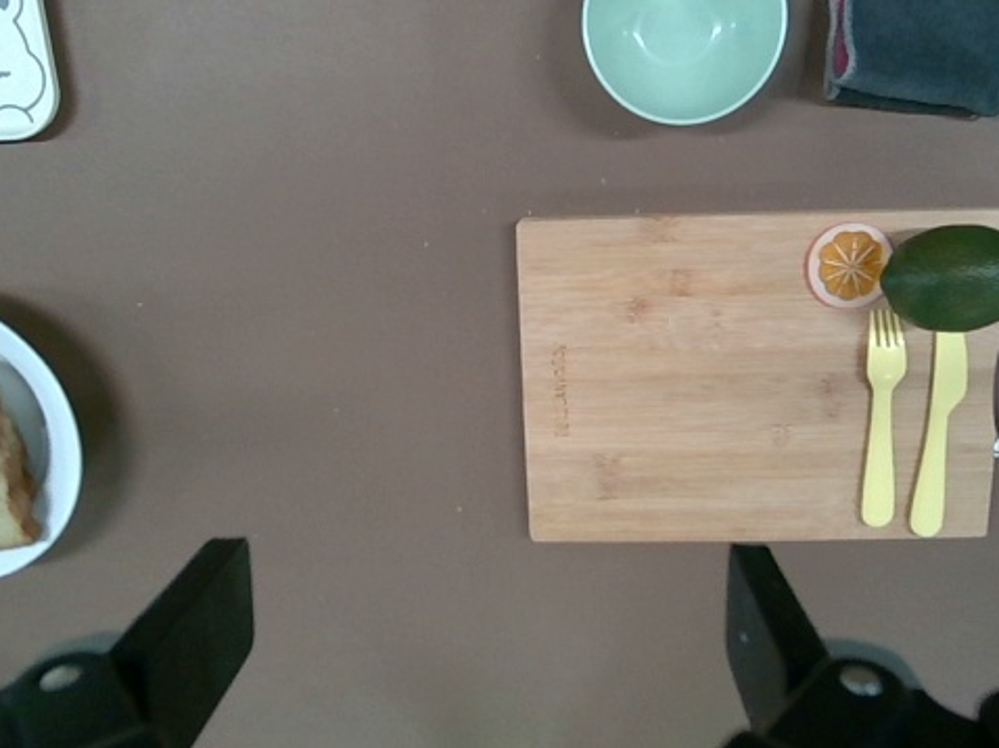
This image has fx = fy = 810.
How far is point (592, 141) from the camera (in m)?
0.548
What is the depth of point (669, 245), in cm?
54.6
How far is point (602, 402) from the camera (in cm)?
57.1
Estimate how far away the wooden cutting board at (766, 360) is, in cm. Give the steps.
Actual span ≈ 24.0 cm
Edge pixels: (764, 214), (770, 540)
Apparent span = √((770 − 764)² + (540 − 214)²) = 326 px
Distance from the camera = focal length × actual span ÷ apparent span = 810 × 24.0 ÷ 326 = 59.6 cm
